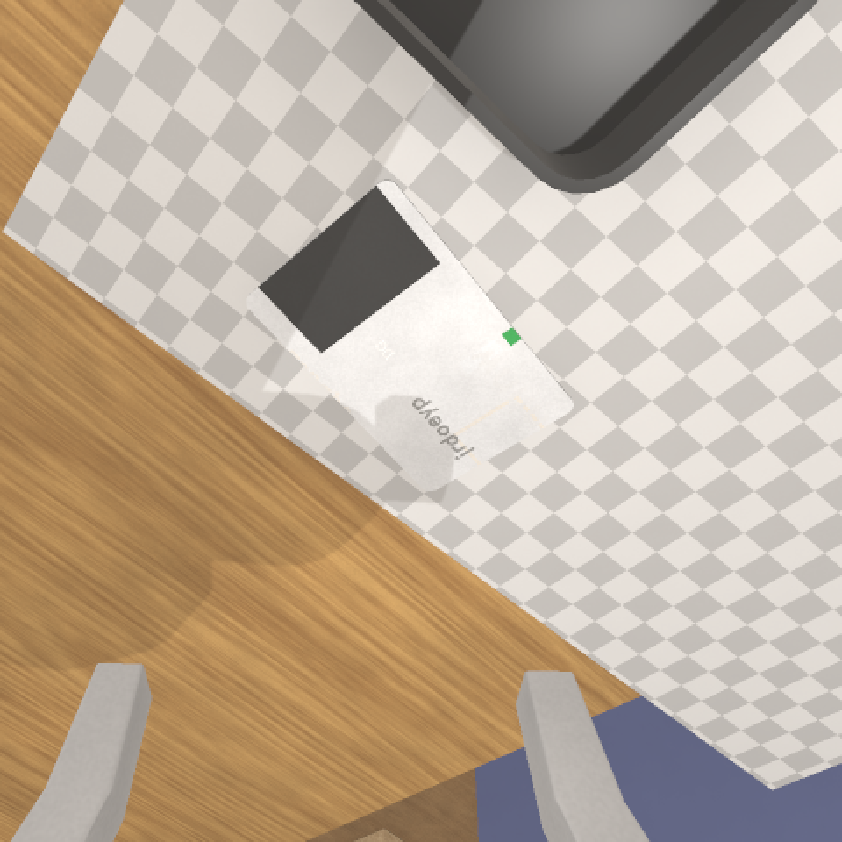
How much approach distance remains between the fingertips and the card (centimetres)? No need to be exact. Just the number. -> 10
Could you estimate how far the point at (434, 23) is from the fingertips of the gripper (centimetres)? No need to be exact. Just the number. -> 14
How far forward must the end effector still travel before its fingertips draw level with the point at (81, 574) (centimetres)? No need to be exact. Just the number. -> 11
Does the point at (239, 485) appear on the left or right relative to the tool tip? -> left
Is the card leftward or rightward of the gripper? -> right
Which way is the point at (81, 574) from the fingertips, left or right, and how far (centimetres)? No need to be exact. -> 10 left
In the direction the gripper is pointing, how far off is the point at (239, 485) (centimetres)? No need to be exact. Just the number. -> 11
